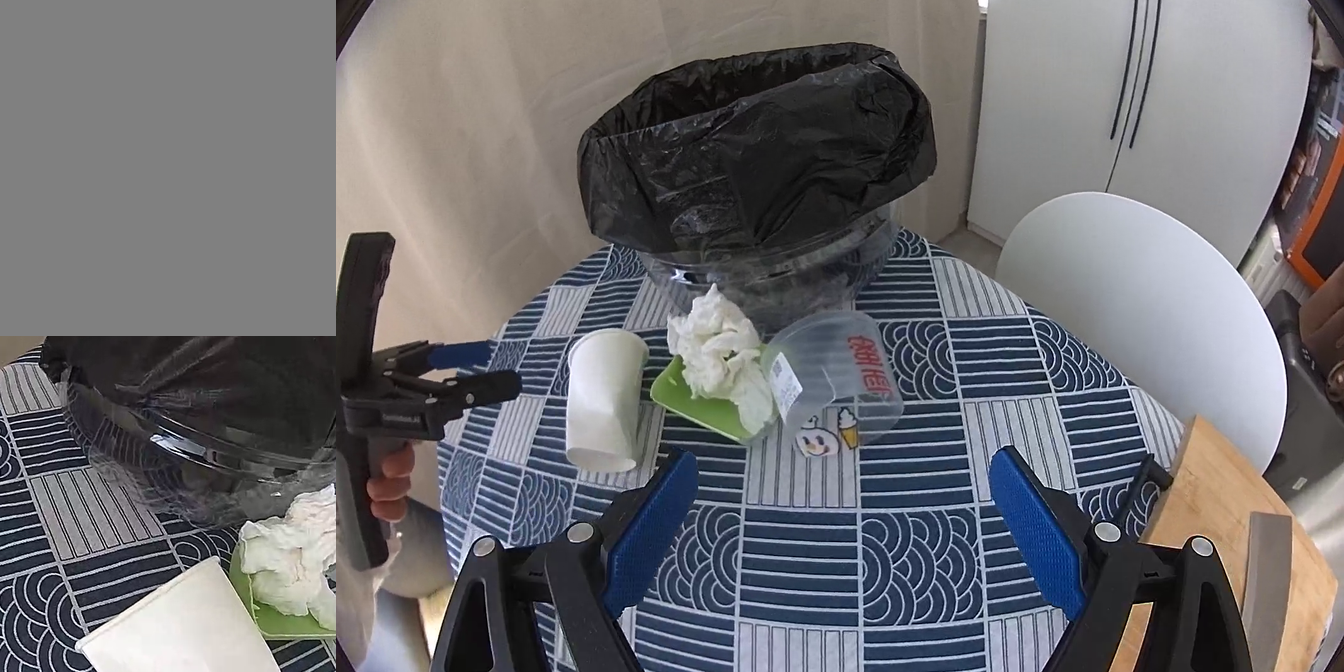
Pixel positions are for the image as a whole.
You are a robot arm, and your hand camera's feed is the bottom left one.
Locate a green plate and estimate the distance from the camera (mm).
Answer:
[287,627], 219 mm

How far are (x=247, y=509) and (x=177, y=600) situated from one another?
3.81 inches

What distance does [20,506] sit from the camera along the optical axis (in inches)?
9.92

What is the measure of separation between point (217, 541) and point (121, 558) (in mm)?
71

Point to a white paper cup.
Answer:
[188,666]

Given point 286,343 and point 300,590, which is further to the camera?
point 300,590

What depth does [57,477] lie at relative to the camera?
0.275m

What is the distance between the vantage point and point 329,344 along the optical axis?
0.476ft

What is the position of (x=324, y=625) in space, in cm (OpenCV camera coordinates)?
(10.7, 7.6, 24.3)

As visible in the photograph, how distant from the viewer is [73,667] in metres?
0.194

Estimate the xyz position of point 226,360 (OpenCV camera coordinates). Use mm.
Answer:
(24, -58, 151)

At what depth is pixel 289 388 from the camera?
15.9 cm

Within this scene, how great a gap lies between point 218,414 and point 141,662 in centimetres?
11.2

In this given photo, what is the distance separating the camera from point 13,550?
229 millimetres

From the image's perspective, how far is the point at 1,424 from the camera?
0.298 meters

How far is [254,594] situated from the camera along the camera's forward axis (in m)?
0.226

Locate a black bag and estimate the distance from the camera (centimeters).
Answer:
(236,363), 15.2 centimeters

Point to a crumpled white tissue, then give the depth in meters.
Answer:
[297,563], 0.220 meters

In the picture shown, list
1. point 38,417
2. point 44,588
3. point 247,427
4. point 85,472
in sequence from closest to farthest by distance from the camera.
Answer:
point 247,427, point 44,588, point 85,472, point 38,417

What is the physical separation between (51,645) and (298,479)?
164 millimetres

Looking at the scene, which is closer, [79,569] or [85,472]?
[79,569]

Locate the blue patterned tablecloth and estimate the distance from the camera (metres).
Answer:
[4, 563], 0.222 metres
